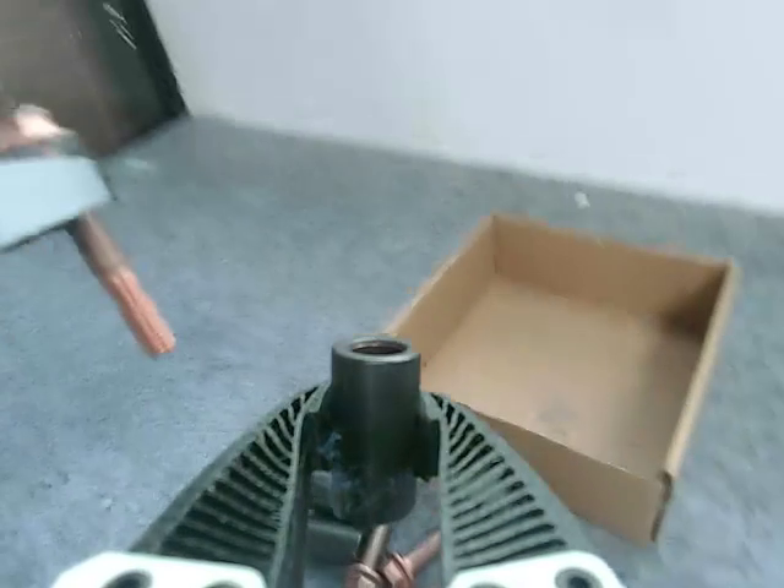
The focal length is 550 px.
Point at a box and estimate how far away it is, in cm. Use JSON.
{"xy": [578, 339], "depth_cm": 34.4}
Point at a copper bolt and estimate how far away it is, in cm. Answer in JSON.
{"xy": [401, 569], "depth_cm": 24.1}
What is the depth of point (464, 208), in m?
0.48
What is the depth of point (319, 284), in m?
0.42
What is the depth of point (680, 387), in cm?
30.7
